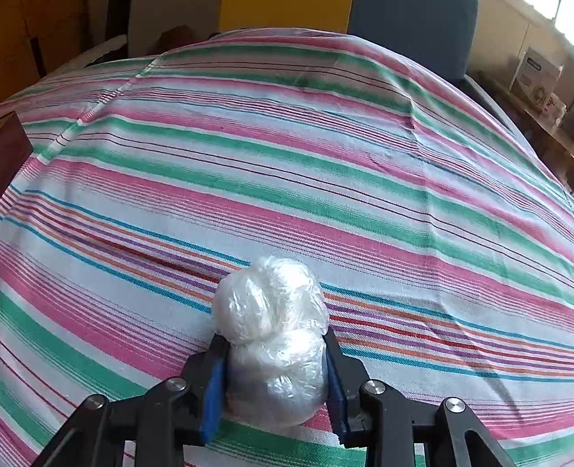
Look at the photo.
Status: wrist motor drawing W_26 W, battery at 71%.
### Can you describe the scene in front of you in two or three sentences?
My dark gripper fingers are at the bottom of the view, around a crumpled bundle of translucent whitish plastic. Beneath and beyond it is a large striped cloth that looks like a bed cover. In the background there are a few partly visible things, including a small light-coloured box at the upper right.

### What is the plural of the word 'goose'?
Geese

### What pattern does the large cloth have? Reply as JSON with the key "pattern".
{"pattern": "stripes"}

### Who's closer to the camera, the point at [321, 163] or the surface at [310, 304]?
The closer one is the surface at [310, 304].

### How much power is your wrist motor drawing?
My wrist motor is drawing W_26 W.

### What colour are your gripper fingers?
Black

